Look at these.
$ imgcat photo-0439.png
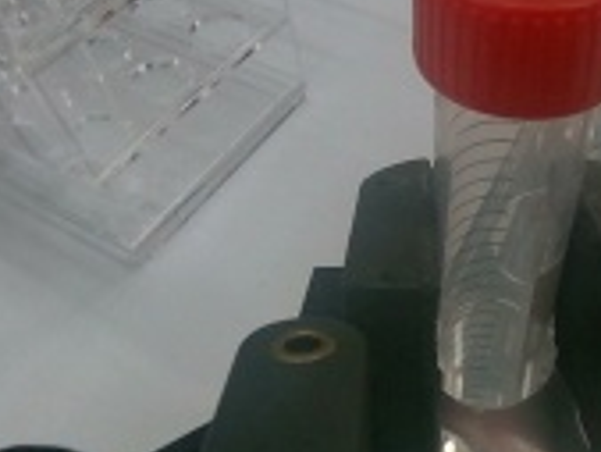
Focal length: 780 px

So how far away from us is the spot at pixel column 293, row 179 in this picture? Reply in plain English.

Around 23.9 cm.

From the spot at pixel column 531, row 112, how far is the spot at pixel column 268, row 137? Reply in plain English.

Straight line: 19.2 cm.

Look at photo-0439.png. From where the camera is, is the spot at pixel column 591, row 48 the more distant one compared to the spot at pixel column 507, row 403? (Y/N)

N

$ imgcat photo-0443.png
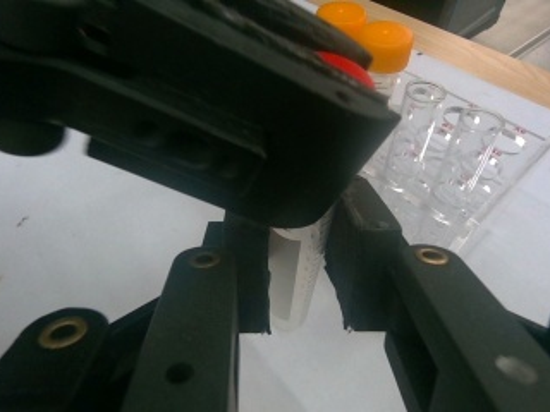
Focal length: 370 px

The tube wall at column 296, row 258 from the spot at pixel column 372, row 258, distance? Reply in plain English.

Just about 2.7 cm.

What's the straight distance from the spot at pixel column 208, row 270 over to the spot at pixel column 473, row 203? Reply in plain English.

Looks like 12.4 cm.

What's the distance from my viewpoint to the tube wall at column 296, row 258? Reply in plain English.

10.9 cm.

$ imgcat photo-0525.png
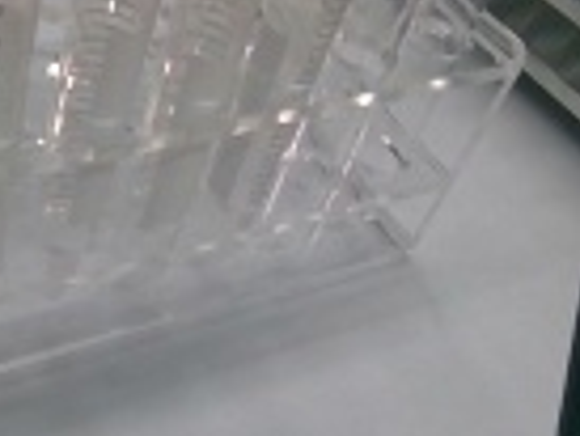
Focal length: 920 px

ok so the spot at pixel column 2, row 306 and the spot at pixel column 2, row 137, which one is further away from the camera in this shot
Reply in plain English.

The spot at pixel column 2, row 306 sits farther back.

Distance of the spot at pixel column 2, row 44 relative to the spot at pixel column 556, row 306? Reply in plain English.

About 19.8 cm.

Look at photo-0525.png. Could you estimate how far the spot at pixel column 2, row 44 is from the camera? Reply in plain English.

About 15.6 cm from the camera.

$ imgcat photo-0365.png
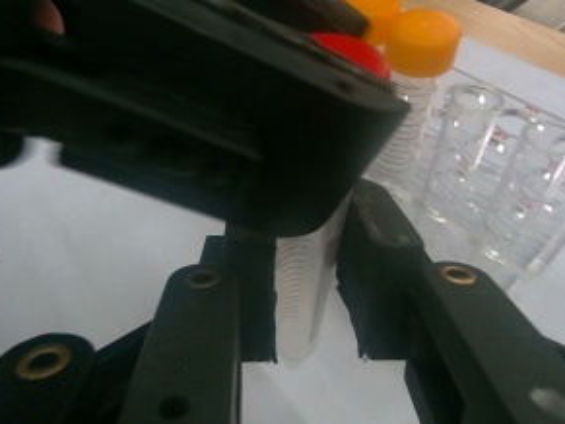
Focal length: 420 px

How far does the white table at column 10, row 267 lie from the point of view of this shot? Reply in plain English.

Roughly 21.7 cm from the viewpoint.

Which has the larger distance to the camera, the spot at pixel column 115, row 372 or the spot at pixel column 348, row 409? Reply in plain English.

the spot at pixel column 348, row 409

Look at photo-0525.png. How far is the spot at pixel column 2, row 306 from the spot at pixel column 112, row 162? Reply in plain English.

6.1 cm

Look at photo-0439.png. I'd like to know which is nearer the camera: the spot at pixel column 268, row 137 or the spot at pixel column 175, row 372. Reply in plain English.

The spot at pixel column 175, row 372 is nearer the lens.

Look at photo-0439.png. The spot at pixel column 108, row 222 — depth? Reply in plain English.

The camera is 23.2 cm from the spot at pixel column 108, row 222.

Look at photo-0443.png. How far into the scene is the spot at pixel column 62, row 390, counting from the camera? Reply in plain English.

5.5 cm or so.

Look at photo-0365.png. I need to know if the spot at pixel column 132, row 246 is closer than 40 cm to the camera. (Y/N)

Y

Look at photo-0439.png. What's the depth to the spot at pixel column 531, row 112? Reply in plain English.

Estimated at 6.2 cm.

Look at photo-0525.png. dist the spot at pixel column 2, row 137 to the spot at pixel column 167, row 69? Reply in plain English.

That's roughly 3.9 cm.

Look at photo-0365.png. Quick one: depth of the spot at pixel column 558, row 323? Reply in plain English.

Looks like 19.4 cm.

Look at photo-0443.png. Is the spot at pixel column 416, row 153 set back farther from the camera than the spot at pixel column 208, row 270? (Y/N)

Y

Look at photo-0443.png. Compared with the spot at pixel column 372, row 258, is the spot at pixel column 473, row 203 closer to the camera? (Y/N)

N

